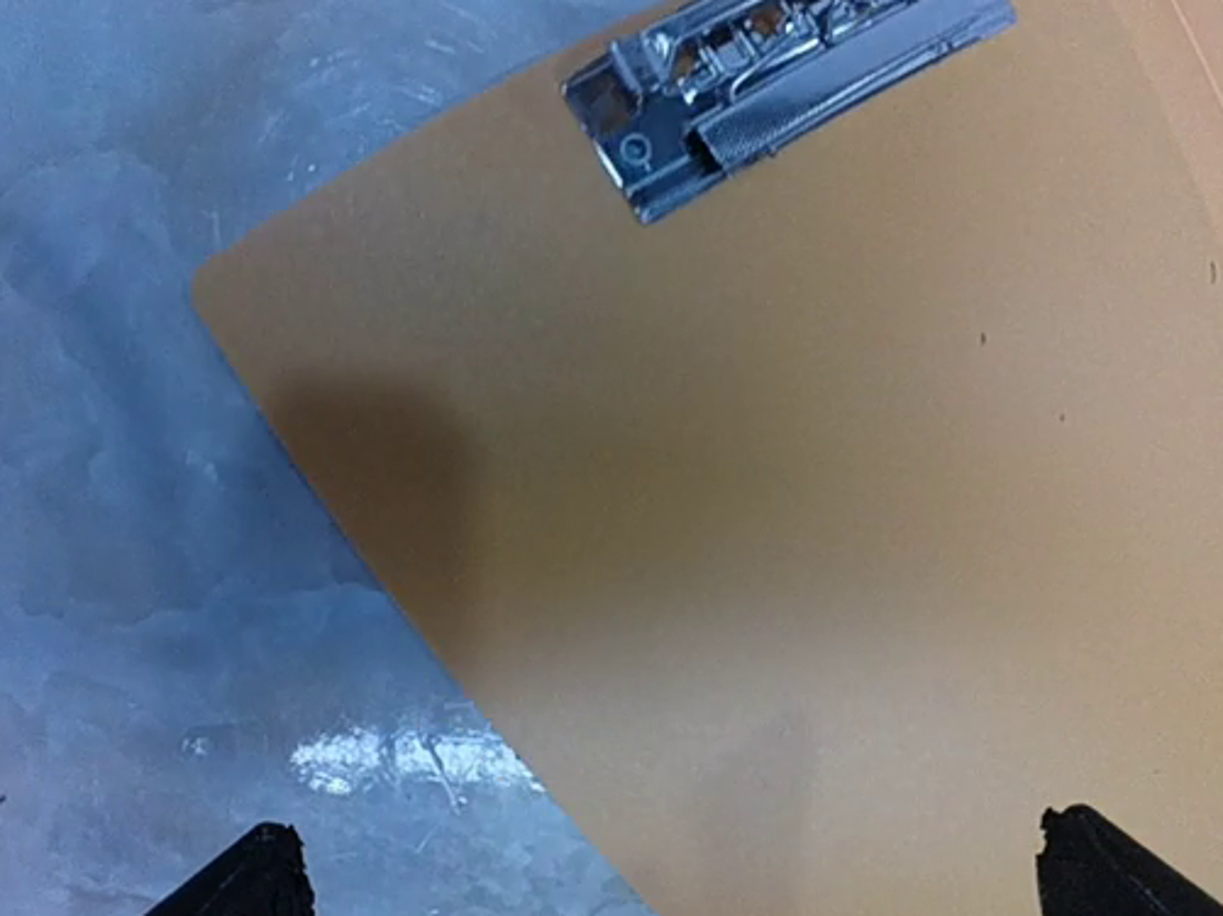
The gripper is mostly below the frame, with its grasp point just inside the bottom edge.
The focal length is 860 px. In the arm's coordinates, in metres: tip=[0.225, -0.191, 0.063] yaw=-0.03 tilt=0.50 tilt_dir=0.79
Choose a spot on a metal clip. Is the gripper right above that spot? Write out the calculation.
Metal clip: pixel (694, 96)
Going straight down, the gripper lands at: (557, 708)
Offset right in the image ≈ 0.027 m
Offset up in the image ≈ 0.107 m
Image right, in the arm's axes = (cos(yaw), sin(yaw)) = (cos(-0.03), sin(-0.03)) = (1.000, -0.030)
Image up, in the arm's axes = (-sin(yaw), cos(yaw)) = (0.030, 1.000)
Move = offset right × image right + offset up × image up = 0.027 × (1.000, -0.030) + 0.107 × (0.030, 1.000) = (0.030, 0.106) m
New position = tip + move = (0.225, -0.191) + (0.030, 0.106) = (0.255, -0.085) m
Distance to move = √(0.030² + 0.106²) = 0.110 m
Lined up (within 0.02 m)? 0.110 ≥ 0.02, so no
